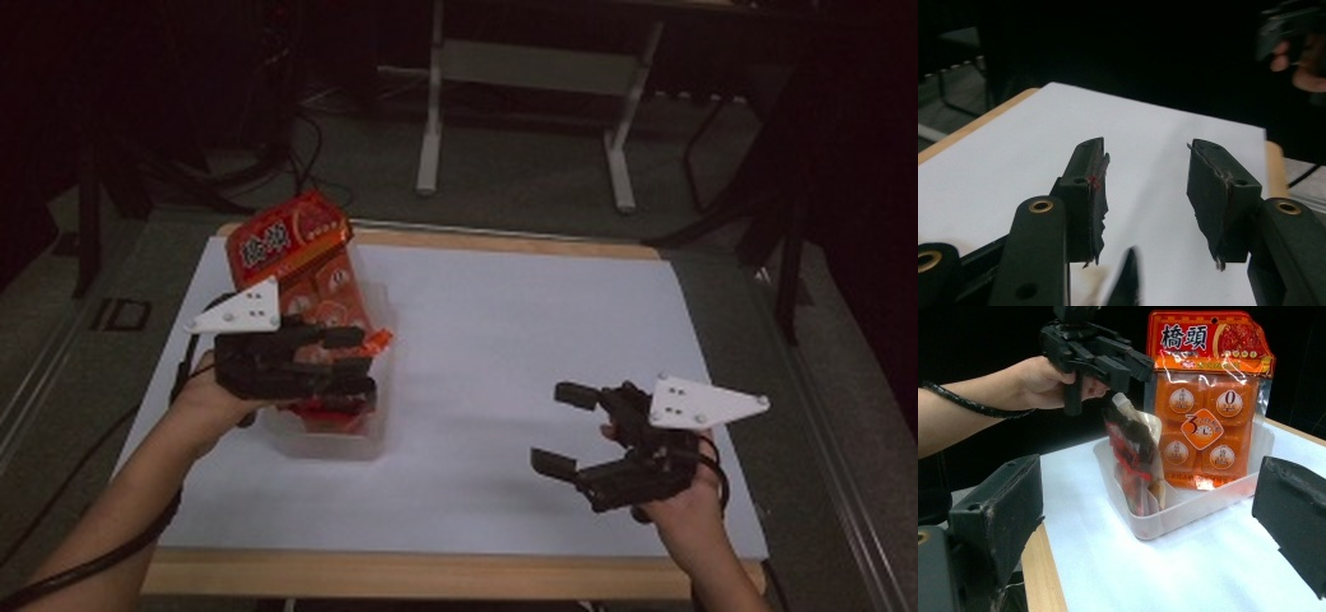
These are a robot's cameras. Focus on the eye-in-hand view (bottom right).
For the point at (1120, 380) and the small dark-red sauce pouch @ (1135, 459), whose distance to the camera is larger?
Farther: the small dark-red sauce pouch @ (1135, 459)

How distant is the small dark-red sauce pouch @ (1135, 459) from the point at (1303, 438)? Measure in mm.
Roughly 404 millimetres in a straight line.

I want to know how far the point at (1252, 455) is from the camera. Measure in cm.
It's 42.1 centimetres away.

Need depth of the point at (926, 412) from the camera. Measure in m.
Roughly 0.368 metres.

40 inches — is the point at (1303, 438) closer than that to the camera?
Yes.

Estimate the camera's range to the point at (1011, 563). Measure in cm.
Somewhere near 7.5 centimetres.

